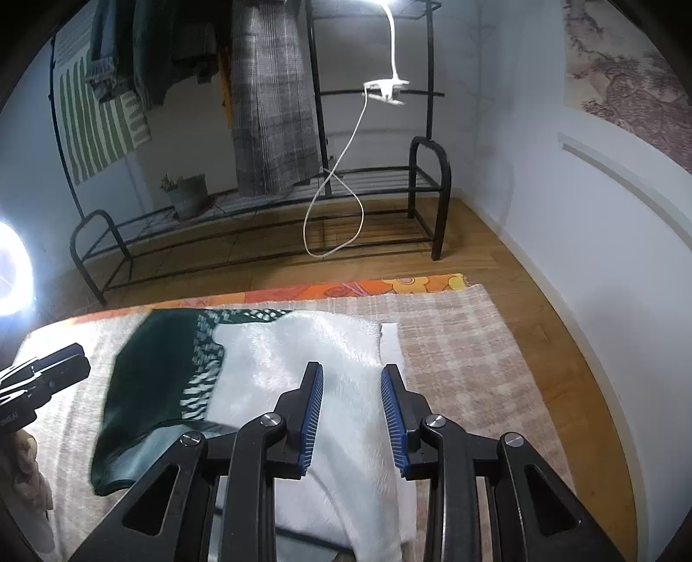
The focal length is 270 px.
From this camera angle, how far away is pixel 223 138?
0.929 metres

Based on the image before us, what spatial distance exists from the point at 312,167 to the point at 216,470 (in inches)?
28.53

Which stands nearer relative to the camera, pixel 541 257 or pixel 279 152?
pixel 279 152

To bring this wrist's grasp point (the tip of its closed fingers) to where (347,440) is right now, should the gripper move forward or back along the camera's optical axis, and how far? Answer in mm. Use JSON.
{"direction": "forward", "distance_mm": 23}

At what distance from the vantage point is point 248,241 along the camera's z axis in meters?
1.007

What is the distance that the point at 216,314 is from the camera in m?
0.230

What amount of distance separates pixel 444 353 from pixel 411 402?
0.587 ft

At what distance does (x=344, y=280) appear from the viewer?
0.832m

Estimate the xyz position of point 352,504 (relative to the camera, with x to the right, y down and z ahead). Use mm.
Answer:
(2, 126, 128)

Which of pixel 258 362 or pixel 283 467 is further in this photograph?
pixel 258 362

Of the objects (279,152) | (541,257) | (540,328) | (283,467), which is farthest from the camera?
(541,257)

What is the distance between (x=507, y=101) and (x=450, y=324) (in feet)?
3.250

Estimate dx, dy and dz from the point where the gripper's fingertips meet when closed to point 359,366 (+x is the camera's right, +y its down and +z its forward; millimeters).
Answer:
(7, 10, 51)

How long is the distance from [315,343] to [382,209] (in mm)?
1025

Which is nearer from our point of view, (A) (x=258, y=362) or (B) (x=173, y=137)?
(A) (x=258, y=362)

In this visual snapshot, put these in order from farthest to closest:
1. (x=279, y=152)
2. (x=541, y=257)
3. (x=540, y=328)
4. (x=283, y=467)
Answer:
(x=541, y=257) → (x=540, y=328) → (x=279, y=152) → (x=283, y=467)

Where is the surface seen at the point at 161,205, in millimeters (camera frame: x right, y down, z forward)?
(-978, -490, 1072)

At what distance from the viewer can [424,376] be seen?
0.236 m

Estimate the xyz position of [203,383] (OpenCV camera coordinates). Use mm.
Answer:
(-115, 67, 181)

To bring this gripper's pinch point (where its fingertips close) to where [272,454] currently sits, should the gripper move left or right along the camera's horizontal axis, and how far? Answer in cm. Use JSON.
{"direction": "left", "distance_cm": 2.4}

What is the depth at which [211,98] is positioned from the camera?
78.5cm

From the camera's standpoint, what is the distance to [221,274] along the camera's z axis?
88.7 cm

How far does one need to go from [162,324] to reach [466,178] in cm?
140.4

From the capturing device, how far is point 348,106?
3.011 ft

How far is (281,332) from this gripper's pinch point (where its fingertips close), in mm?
106

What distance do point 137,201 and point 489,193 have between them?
5.781 ft

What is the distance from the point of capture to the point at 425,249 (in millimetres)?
929
